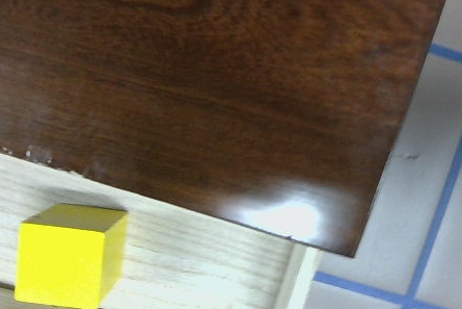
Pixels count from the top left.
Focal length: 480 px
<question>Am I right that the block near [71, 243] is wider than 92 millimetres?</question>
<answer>no</answer>
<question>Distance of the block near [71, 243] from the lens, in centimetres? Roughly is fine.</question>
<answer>29 centimetres</answer>
